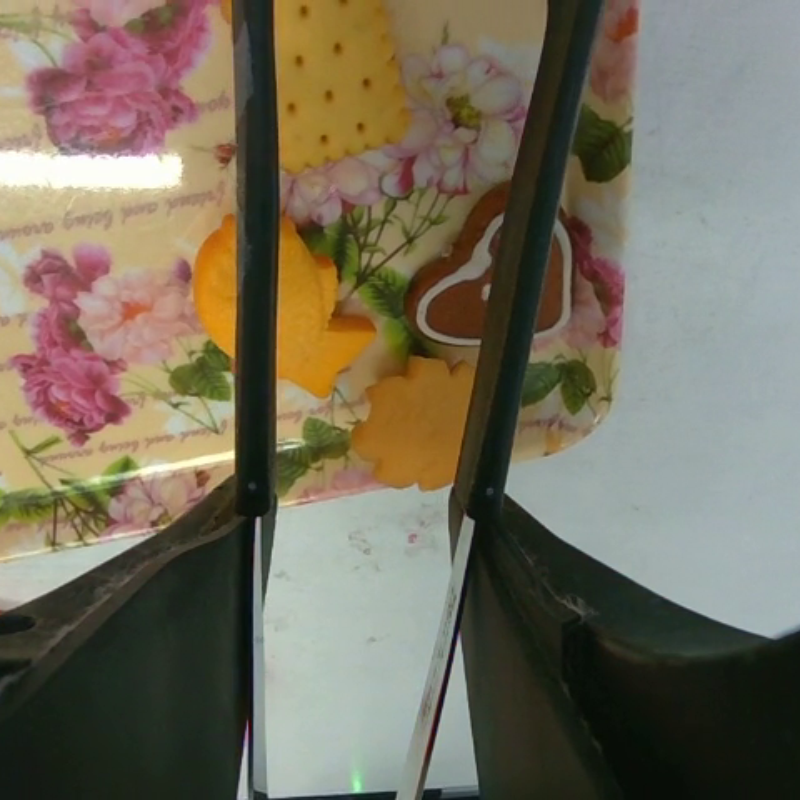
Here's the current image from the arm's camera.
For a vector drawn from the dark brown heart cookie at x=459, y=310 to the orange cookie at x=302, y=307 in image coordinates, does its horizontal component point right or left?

Left

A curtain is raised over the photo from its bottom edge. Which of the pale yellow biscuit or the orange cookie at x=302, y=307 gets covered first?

The orange cookie

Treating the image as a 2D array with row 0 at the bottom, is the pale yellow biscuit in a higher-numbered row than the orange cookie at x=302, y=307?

Yes

